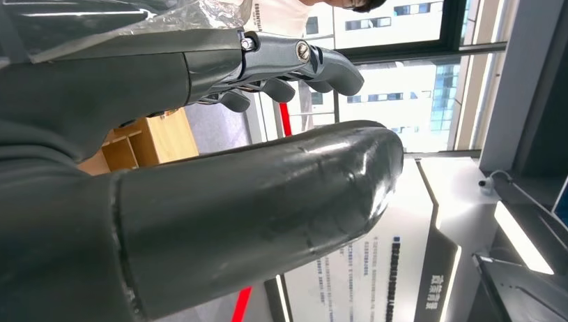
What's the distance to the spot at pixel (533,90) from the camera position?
172 cm
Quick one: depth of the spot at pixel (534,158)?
183 cm
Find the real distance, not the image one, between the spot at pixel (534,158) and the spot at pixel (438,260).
85 cm
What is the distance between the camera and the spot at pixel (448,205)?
179 cm
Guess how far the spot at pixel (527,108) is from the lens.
176 cm
